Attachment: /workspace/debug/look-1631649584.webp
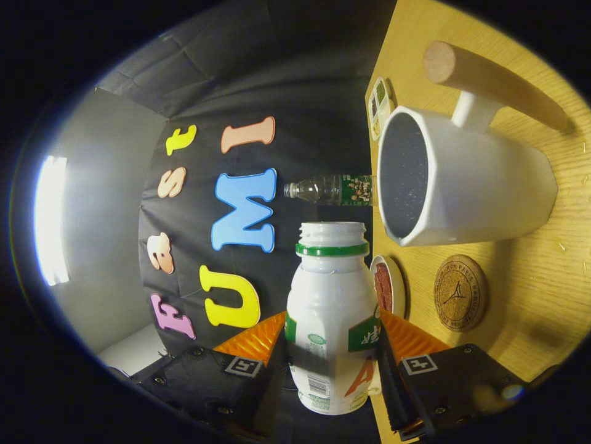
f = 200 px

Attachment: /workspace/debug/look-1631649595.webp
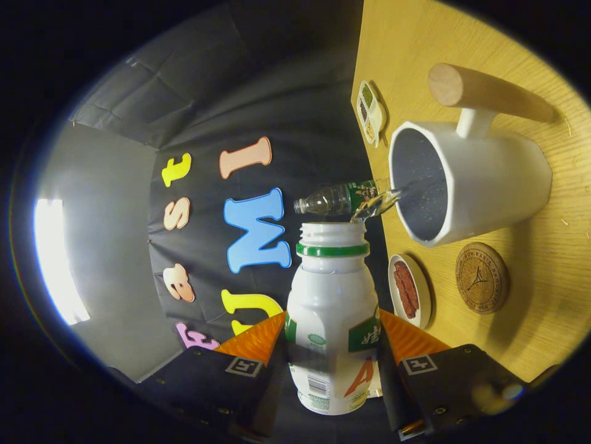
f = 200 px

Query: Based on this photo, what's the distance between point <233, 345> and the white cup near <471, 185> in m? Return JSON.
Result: {"estimate_m": 0.148}
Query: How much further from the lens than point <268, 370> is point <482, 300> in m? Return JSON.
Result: {"estimate_m": 0.064}
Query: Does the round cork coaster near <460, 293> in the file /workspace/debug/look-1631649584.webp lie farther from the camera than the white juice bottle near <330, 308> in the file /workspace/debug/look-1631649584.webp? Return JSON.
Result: {"estimate": true}
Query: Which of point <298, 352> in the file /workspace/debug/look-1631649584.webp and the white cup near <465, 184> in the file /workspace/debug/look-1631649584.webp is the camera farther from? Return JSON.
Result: {"estimate": "point <298, 352> in the file /workspace/debug/look-1631649584.webp"}
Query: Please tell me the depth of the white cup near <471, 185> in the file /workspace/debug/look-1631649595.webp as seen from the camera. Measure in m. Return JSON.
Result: {"estimate_m": 0.062}
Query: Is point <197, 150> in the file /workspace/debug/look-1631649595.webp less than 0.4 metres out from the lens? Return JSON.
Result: {"estimate": false}
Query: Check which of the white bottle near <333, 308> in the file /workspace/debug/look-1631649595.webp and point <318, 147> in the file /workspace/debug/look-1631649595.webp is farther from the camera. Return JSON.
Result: {"estimate": "point <318, 147> in the file /workspace/debug/look-1631649595.webp"}
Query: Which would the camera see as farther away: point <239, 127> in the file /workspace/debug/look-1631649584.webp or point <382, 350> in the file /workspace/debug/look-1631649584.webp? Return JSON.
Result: {"estimate": "point <239, 127> in the file /workspace/debug/look-1631649584.webp"}
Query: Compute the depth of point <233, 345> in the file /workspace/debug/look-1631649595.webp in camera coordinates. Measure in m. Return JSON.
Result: {"estimate_m": 0.086}
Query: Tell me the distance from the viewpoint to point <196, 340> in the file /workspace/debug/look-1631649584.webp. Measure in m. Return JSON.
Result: {"estimate_m": 0.806}
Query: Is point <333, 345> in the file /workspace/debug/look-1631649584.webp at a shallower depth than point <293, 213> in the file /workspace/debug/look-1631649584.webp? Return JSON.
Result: {"estimate": true}
